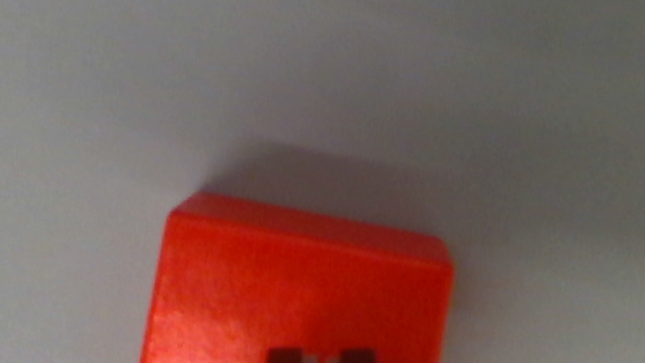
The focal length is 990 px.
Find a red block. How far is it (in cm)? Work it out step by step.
Location: (258, 277)
Edge pixels: (152, 305), (437, 356)
Apparent span = √((437 - 152)² + (356 - 305)²) = 290 px
Actual span ≈ 4.3 cm
Depth = focal length × actual span / apparent span = 990 × 4.3 / 290 = 14.7 cm
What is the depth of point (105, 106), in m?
0.172
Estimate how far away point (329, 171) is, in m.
0.170
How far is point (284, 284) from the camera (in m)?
0.148
